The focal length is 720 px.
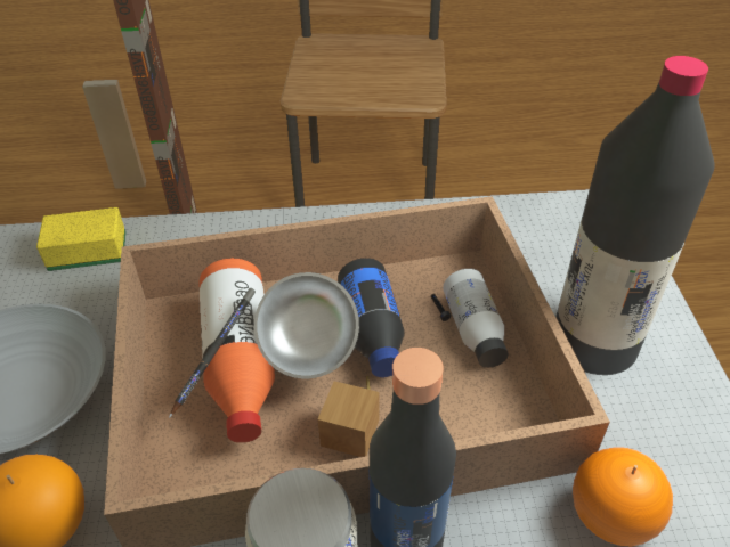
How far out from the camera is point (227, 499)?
54.9cm

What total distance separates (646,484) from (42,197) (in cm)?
223.9

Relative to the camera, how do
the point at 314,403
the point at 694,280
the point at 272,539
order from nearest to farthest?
the point at 272,539, the point at 314,403, the point at 694,280

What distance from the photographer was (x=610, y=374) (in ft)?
2.32

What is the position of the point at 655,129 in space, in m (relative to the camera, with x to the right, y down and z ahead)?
(0.218, -0.108, 0.537)

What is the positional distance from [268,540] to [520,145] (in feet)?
7.34

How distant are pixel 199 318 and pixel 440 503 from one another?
0.37 m

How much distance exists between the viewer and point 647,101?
0.55m

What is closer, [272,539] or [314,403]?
[272,539]

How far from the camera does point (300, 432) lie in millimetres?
662

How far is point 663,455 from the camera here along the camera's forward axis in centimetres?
64.4

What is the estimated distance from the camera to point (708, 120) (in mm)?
2626

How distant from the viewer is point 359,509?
23.70 inches

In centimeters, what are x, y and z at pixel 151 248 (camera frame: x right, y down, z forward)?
(-22.0, -2.5, 73.7)

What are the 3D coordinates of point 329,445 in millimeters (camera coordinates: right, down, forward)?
(-32, 154, 642)

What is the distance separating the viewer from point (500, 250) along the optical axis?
30.10 inches

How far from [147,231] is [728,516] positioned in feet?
2.23

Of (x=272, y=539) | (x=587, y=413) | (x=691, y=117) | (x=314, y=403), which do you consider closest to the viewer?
(x=272, y=539)

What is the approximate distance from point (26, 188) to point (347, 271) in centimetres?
199.5

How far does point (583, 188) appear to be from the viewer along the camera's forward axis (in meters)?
2.35

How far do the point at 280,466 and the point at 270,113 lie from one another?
2.21m

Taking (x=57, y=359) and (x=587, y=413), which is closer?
(x=587, y=413)

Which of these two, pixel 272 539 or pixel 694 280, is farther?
pixel 694 280
